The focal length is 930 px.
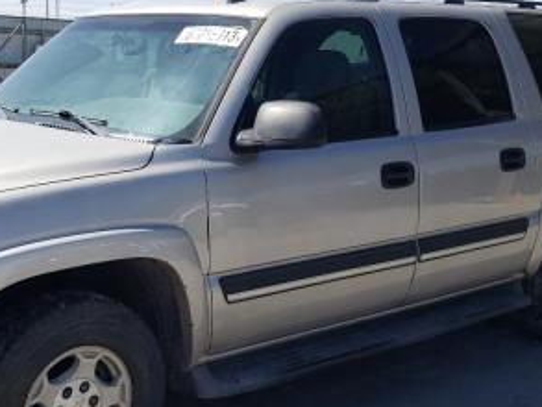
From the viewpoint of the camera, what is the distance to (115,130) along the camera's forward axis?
3.66 m

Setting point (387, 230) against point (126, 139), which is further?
point (387, 230)

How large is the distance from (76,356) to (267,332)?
0.92 metres

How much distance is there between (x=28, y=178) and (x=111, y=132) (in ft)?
1.99

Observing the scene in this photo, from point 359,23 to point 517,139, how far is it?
1.20 meters

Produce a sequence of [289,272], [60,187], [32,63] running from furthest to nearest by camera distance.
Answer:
[32,63] → [289,272] → [60,187]

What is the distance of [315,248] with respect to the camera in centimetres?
390

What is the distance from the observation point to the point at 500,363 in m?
5.18

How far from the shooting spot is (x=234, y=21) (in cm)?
397

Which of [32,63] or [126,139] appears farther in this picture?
[32,63]

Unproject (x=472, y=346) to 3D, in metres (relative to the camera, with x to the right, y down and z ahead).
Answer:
(1.16, 0.83, 5.46)

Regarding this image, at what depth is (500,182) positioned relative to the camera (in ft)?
15.9

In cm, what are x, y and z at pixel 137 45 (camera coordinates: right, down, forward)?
(-59, -70, 414)

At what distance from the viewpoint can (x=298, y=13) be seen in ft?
13.2

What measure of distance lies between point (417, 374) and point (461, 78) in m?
1.54

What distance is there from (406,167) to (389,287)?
56cm

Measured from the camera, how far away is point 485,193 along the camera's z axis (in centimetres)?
474

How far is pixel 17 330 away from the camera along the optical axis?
9.87ft

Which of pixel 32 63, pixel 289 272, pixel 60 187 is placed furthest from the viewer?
pixel 32 63

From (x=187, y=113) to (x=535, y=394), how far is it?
2355mm

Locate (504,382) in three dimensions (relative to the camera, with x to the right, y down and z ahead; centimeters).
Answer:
(120, 92, 489)

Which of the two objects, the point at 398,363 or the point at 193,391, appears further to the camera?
the point at 398,363

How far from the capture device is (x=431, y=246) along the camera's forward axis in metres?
4.48
